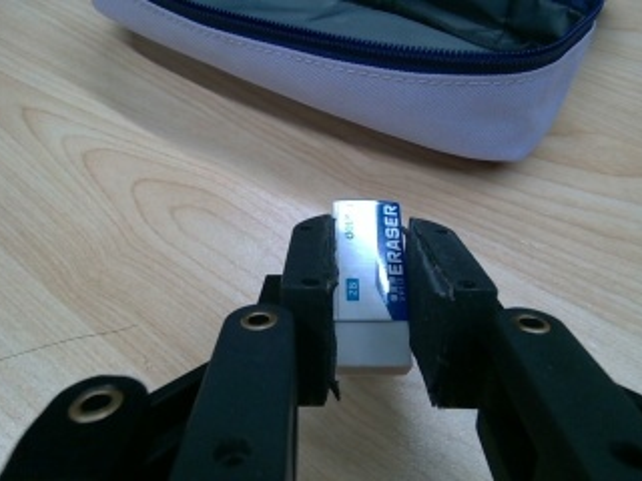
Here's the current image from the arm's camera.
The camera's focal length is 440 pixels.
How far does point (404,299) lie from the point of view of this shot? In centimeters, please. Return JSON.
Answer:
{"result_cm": 9.3}
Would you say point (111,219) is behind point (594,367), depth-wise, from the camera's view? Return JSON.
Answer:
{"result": true}
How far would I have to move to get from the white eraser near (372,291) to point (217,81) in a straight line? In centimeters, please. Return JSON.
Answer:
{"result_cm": 15.0}
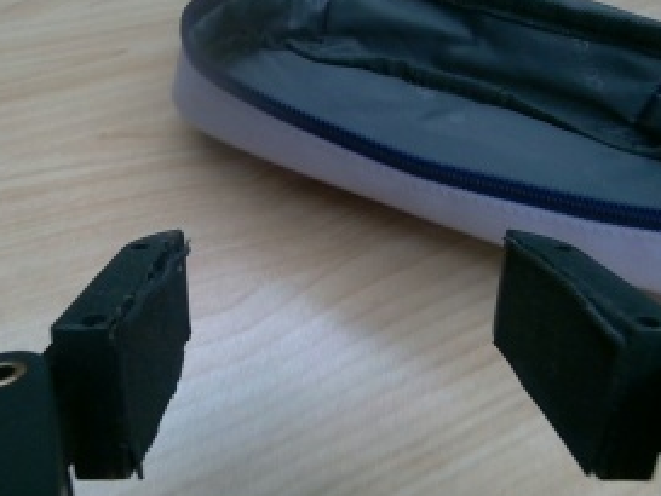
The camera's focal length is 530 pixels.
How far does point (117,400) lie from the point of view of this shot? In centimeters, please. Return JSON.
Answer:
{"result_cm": 6.8}
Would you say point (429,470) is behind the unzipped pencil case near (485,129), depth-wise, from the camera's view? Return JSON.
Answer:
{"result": false}
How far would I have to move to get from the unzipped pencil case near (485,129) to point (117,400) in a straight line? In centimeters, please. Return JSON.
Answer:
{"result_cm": 21.3}
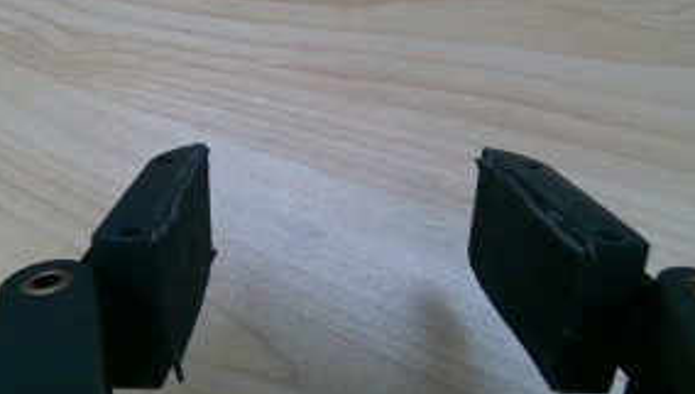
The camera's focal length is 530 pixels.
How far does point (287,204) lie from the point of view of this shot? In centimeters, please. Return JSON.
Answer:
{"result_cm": 13.2}
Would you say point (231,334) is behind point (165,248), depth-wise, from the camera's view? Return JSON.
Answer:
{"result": true}
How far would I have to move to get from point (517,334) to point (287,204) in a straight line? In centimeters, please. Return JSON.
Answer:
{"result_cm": 6.4}
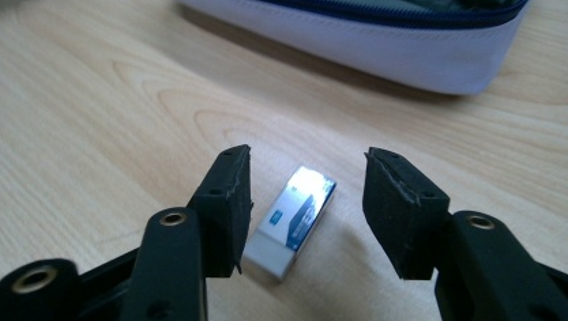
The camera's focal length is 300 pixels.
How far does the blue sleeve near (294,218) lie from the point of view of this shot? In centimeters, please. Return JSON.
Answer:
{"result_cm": 11.0}
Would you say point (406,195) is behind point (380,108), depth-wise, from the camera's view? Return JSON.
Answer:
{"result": false}
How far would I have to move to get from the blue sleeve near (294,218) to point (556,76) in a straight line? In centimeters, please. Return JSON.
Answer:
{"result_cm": 17.0}
